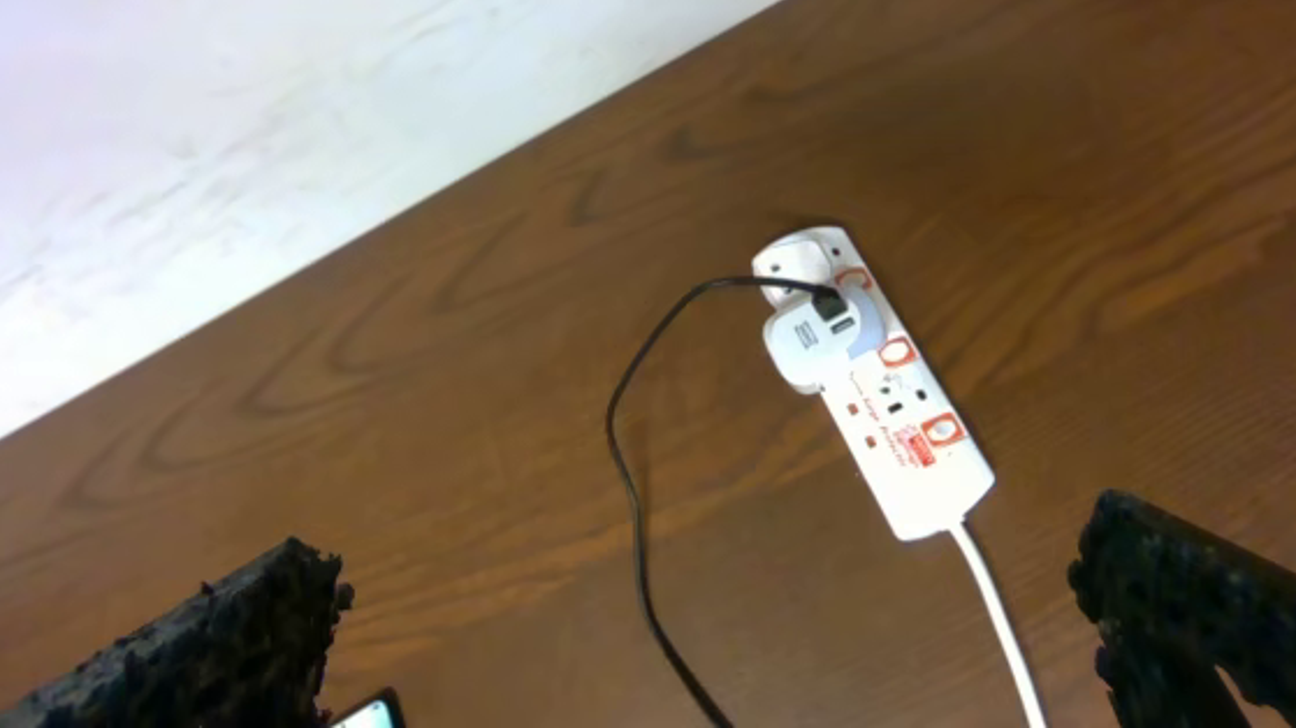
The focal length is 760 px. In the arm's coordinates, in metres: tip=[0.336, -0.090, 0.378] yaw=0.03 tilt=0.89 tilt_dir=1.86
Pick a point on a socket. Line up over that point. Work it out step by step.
Socket: at (903, 439)
Spot straight below the gripper: (880, 630)
Error right in the image ≈ 0.025 m
Error up in the image ≈ 0.103 m
Image right, in the arm's axes = (cos(yaw), sin(yaw)) = (cos(0.03), sin(0.03)) = (1.000, 0.030)
Image up, in the arm's axes = (-sin(yaw), cos(yaw)) = (-0.030, 1.000)
Move = error right × image right + error up × image up = 0.025 × (1.000, 0.030) + 0.103 × (-0.030, 1.000) = (0.022, 0.104) m
Goal = tip + move = (0.336, -0.090) + (0.022, 0.104) = (0.358, 0.014) m
Length of the move = √(0.022² + 0.104²) = 0.106 m
Lined up before moving (within 0.02 m)? 0.106 ≥ 0.02, so no
